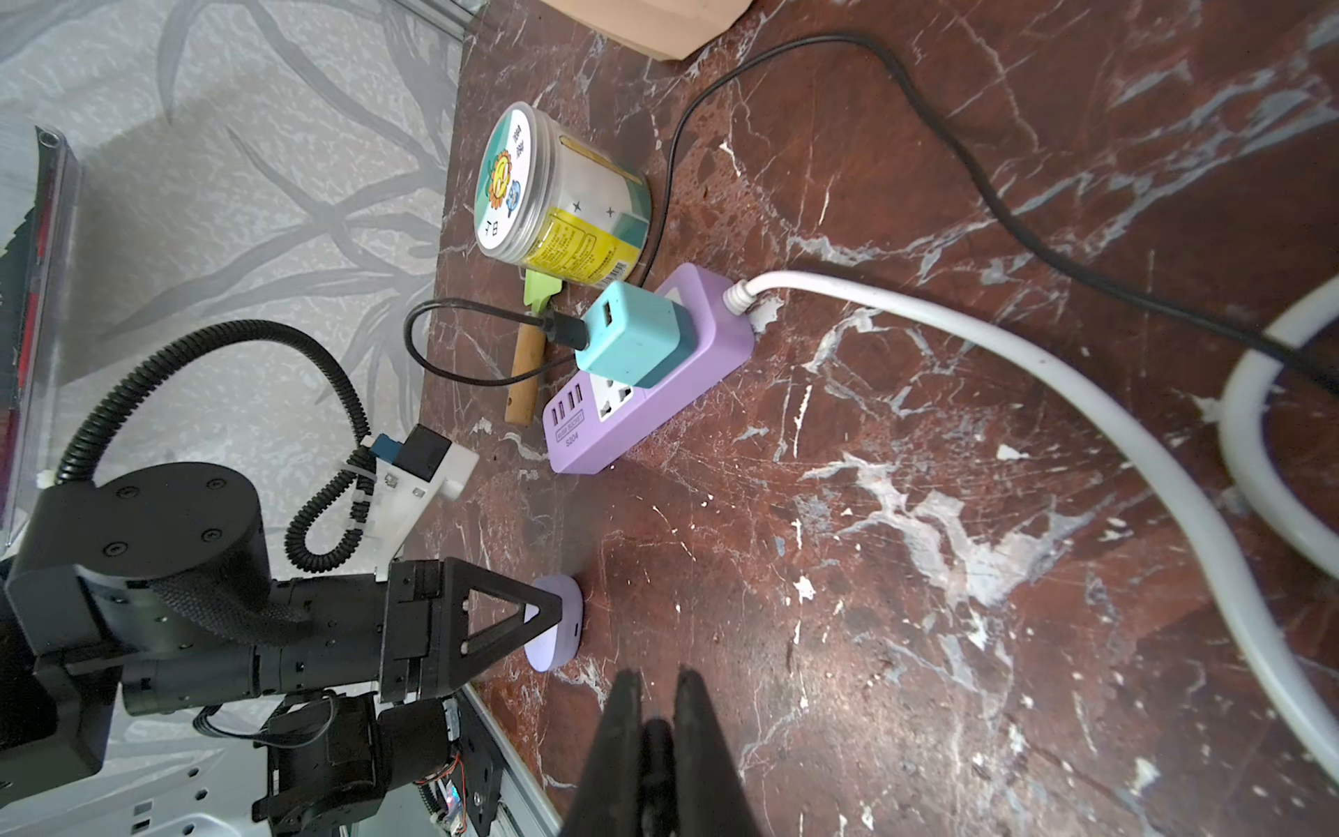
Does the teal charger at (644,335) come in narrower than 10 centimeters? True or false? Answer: true
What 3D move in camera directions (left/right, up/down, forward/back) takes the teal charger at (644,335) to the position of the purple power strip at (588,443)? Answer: 3.6 centimeters left, then 4.8 centimeters down, then 8.4 centimeters forward
